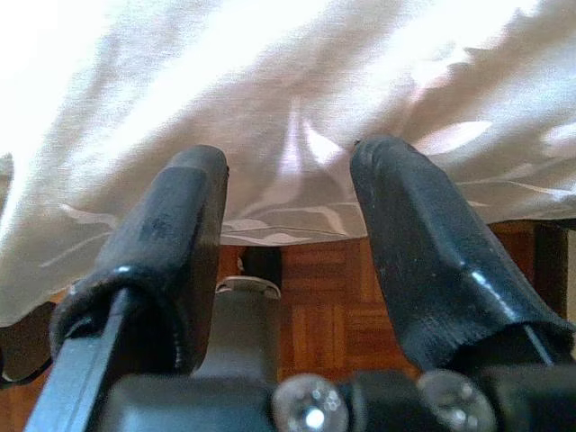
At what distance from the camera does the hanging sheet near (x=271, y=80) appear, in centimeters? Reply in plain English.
Along the camera's viewing axis, the hanging sheet near (x=271, y=80) is 9.9cm out.

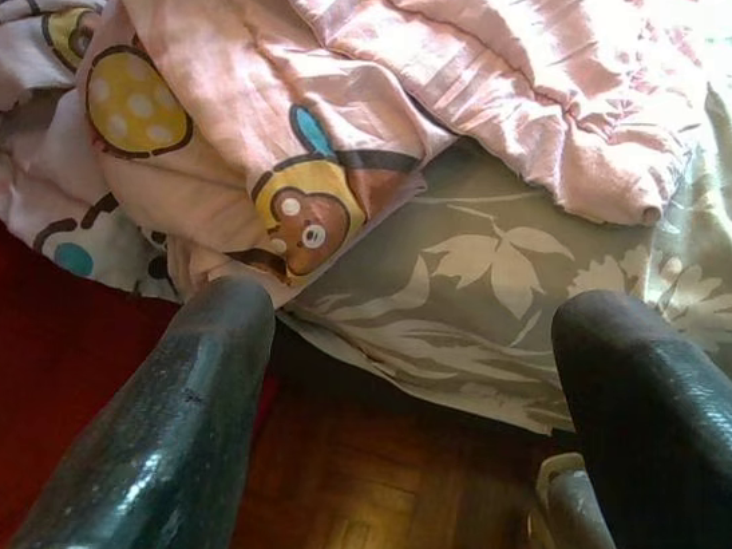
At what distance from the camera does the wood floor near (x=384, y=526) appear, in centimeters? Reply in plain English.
Along the camera's viewing axis, the wood floor near (x=384, y=526) is 64.4cm out.

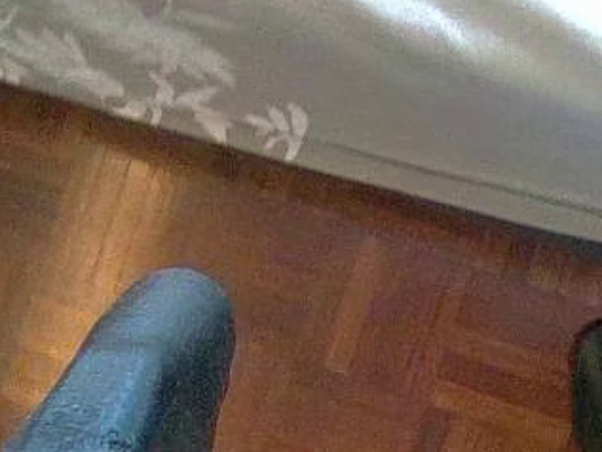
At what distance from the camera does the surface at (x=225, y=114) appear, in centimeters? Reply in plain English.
Along the camera's viewing axis, the surface at (x=225, y=114) is 45.3cm out.

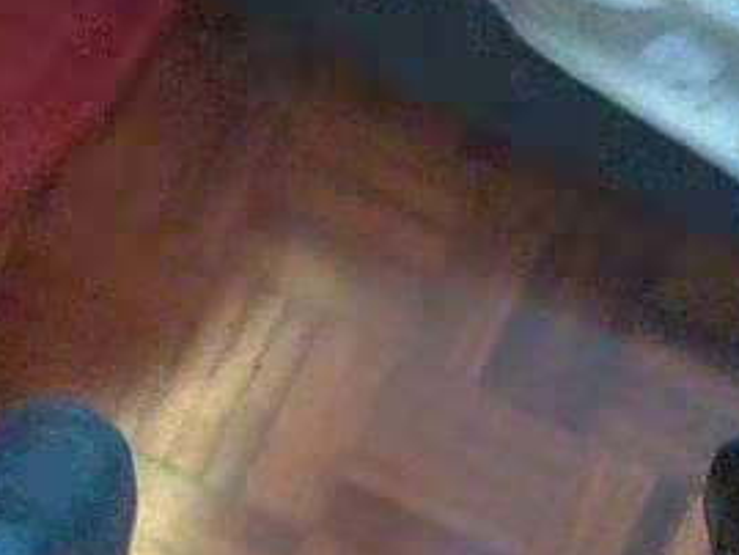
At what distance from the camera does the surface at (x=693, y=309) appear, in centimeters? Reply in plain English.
Along the camera's viewing axis, the surface at (x=693, y=309) is 65.5cm out.

